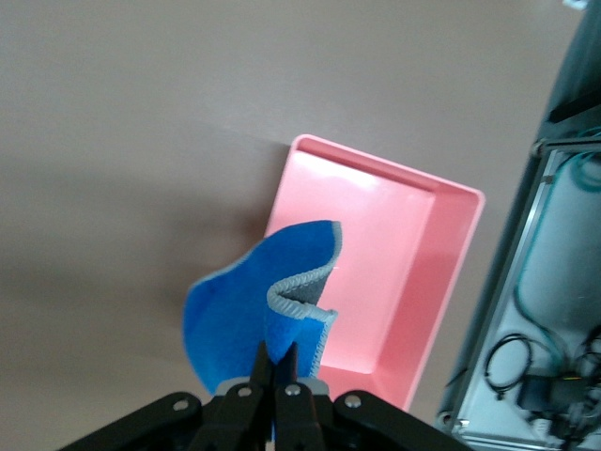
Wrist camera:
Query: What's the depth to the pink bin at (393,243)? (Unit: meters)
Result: I'd say 0.537 m.
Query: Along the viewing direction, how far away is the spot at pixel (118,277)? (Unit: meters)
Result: Estimated at 0.490 m.
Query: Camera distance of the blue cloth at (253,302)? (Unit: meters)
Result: Depth: 0.193 m.
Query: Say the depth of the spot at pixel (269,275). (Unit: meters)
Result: Somewhere near 0.199 m.
